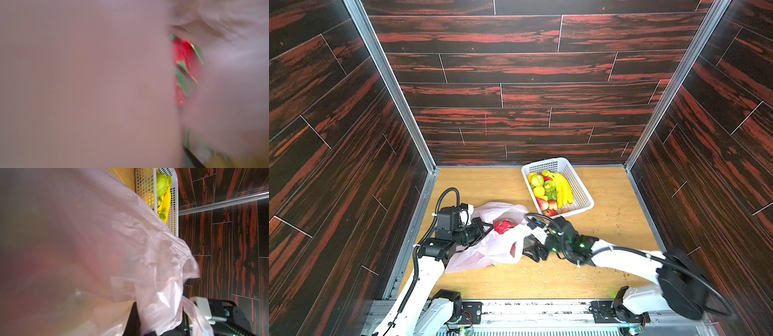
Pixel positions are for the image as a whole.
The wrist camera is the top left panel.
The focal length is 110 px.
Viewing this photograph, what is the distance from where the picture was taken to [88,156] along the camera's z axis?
8.1 centimetres

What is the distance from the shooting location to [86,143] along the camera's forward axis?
17.8cm

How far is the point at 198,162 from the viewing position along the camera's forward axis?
0.230 ft

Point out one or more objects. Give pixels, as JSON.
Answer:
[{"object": "red-pink dragon fruit", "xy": [184, 55]}]

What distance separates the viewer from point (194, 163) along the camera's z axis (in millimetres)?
71

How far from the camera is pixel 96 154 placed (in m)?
0.17
